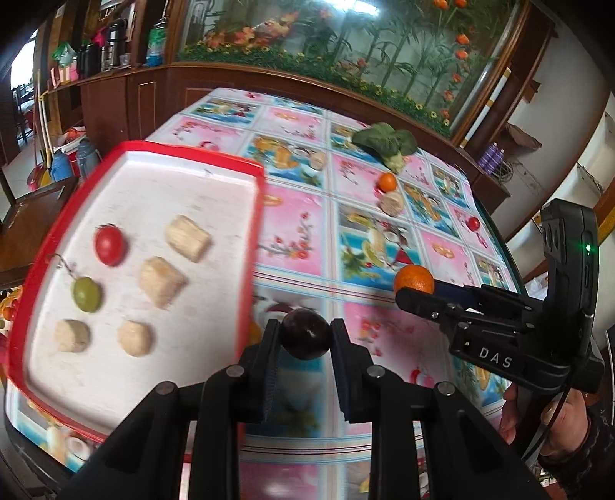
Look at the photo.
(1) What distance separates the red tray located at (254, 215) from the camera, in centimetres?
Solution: That's 23.2 cm.
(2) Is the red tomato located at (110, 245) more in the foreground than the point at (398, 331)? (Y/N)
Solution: Y
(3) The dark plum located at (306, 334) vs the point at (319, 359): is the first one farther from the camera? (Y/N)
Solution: N
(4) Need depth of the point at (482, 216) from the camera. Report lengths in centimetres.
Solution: 51.7 cm from the camera.
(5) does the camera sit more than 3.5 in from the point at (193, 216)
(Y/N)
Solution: Y
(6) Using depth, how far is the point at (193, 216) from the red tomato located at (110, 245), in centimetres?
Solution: Just about 9.2 cm.
